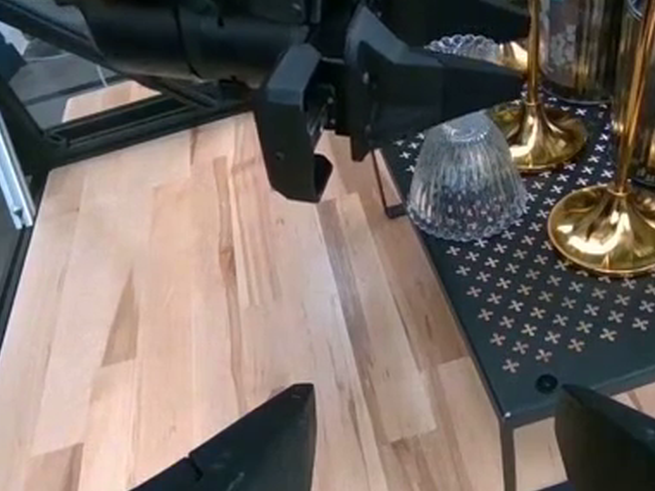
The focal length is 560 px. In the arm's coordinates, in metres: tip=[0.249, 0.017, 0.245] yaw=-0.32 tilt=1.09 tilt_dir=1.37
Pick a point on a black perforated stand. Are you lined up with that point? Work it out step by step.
Black perforated stand: at (573, 326)
Spot straight below the gripper: below the picture
Offset right in the picture ~ 0.048 m
Offset up in the picture ~ 0.111 m
Picture right, in the arm's axes = (cos(yaw), sin(yaw)) = (cos(-0.32), sin(-0.32)) = (0.949, -0.315)
Picture up, in the arm's axes = (-sin(yaw), cos(yaw)) = (0.315, 0.949)
Move = offset right * picture right + offset up * picture up = 0.048 * (0.949, -0.315) + 0.111 * (0.315, 0.949) = (0.081, 0.090) m
New position = tip + move = (0.249, 0.017) + (0.081, 0.090) = (0.330, 0.107) m
Distance to move = sqrt(0.081**2 + 0.090**2) = 0.121 m
Lined up (within 0.02 m)? 0.121 >= 0.02, so no
